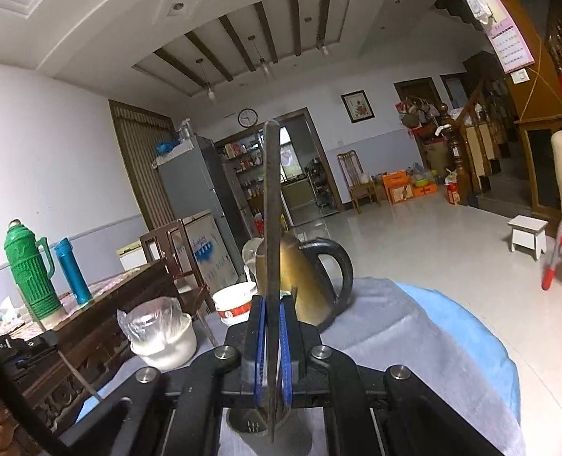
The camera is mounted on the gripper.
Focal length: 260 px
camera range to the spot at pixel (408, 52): 145.9 in
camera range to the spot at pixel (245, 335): 3.5 in
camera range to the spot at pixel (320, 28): 106.7 in
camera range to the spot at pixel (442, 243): 74.8 in
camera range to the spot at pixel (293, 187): 195.2 in
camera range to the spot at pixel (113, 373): 21.0 in
